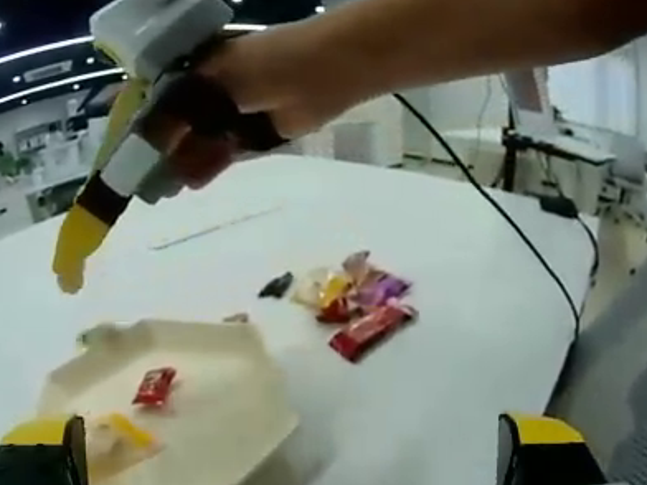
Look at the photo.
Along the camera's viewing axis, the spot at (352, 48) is 17 cm out.
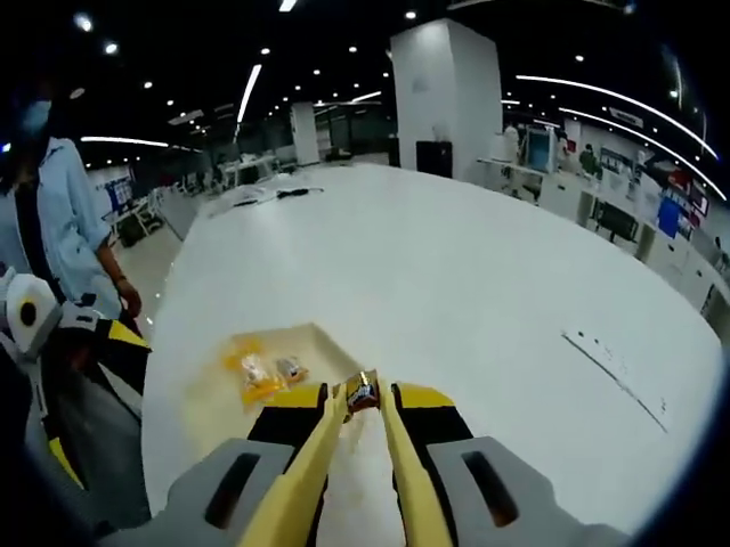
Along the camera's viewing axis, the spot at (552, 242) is 48 cm out.
